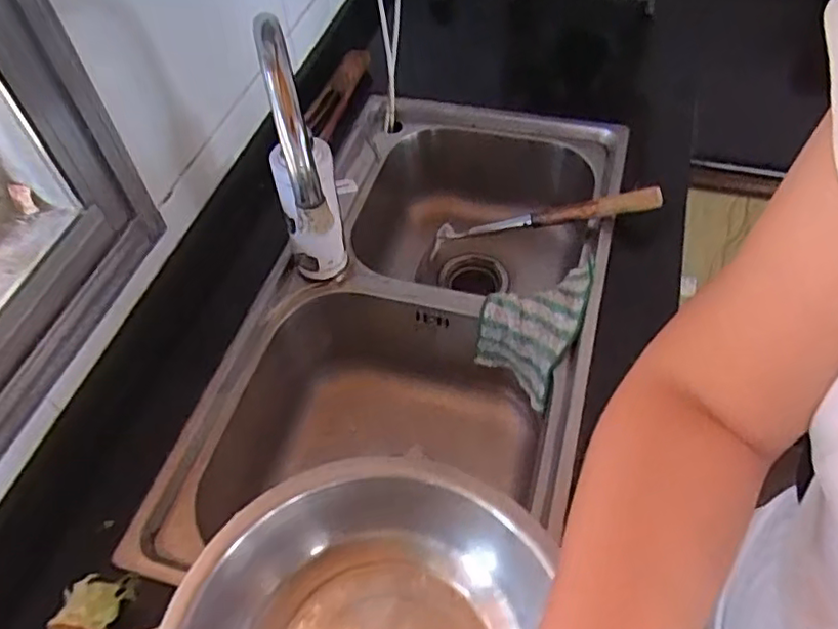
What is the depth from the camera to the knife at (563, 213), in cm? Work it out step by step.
Edge pixels: (437, 238), (662, 196)
Actual span across the line of sight ≈ 30.6 cm
Span in pixels = √((662 − 437)² + (238 − 196)²) = 229 px
Focal length ≈ 650 px
Distance = focal length × actual span / span in pixels = 650 × 30.6 / 229 = 86.9 cm
